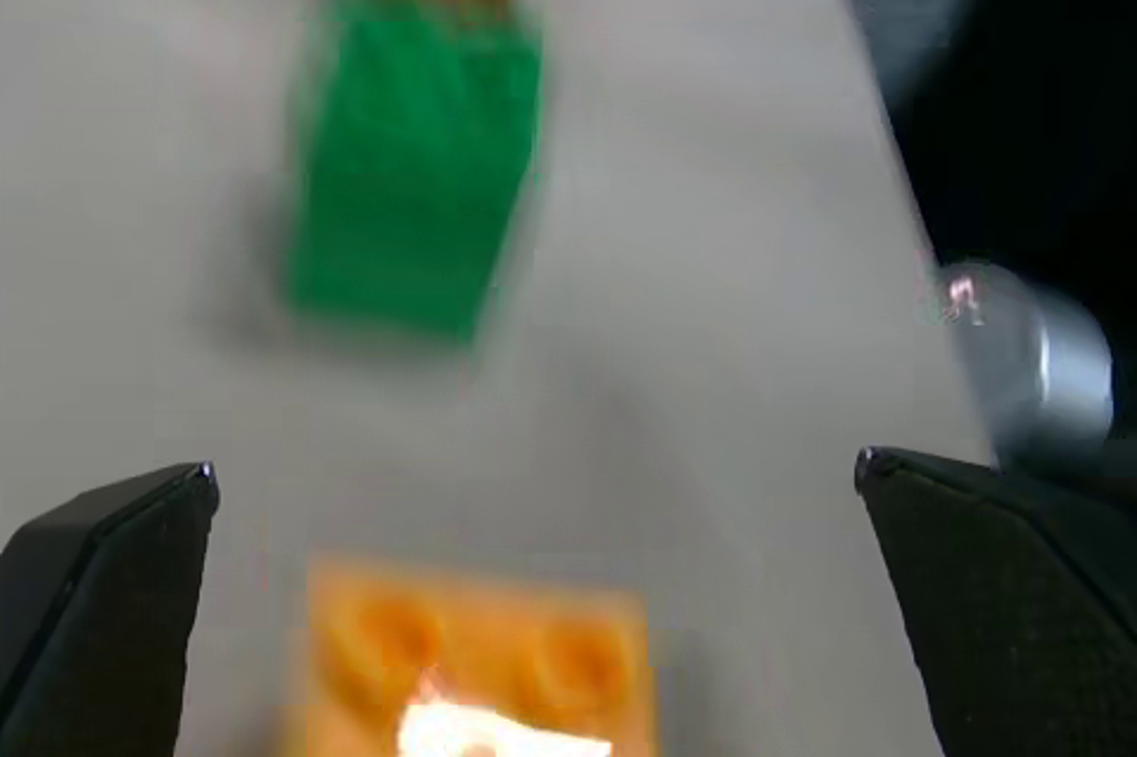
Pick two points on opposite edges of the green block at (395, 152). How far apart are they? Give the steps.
Actual size: about 2.9 cm
Endpoints: (303, 135), (524, 176)
Size in the image = sqrt((524 - 303)^2 + (176 - 135)^2) = 225 px
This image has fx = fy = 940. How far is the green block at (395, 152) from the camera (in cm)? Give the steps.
Depth = focal length * actual size / size in the image = 940 * 2.9 / 225 = 12.1 cm
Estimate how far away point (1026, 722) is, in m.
0.072
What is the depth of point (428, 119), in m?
0.121
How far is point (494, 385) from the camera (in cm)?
13.8
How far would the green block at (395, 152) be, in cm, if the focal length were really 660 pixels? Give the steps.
Depth = focal length * actual size / size in the image = 660 * 2.9 / 225 = 8.5 cm
